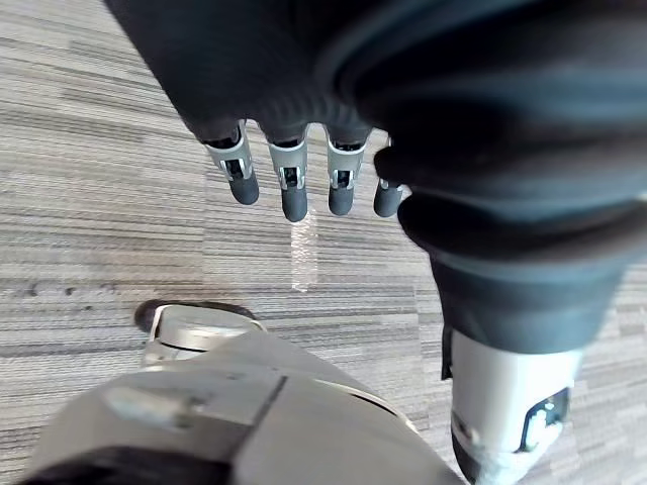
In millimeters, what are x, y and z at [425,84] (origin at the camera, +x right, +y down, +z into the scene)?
(18, -34, 60)

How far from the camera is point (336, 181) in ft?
0.62

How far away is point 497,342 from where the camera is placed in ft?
0.21

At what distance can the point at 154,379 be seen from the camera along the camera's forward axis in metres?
0.12

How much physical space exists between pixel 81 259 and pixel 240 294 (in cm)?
24.9

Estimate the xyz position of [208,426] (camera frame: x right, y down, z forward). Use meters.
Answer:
(-0.040, 0.056, 0.098)

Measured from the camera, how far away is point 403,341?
0.66 meters

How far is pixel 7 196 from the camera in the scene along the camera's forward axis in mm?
457

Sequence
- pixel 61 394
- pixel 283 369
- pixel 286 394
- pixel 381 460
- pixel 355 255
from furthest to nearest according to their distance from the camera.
pixel 355 255 > pixel 61 394 > pixel 283 369 > pixel 286 394 > pixel 381 460

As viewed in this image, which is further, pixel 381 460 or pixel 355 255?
pixel 355 255

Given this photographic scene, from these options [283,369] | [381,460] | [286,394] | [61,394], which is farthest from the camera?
[61,394]

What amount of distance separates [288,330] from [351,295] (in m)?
0.15

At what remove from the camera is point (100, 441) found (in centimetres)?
9.4

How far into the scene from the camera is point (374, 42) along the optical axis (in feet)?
0.21

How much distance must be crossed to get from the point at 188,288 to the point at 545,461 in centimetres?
93.3

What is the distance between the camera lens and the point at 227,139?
5.53 inches

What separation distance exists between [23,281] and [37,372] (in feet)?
0.45

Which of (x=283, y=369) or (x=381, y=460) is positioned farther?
(x=283, y=369)

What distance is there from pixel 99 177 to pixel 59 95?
0.16 meters

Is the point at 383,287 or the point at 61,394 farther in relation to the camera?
the point at 383,287

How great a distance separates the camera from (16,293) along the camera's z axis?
1.458 feet

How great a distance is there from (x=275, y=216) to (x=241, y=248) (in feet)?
0.30

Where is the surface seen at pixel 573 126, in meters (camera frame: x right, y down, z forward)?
(0.034, -0.018, 0.043)
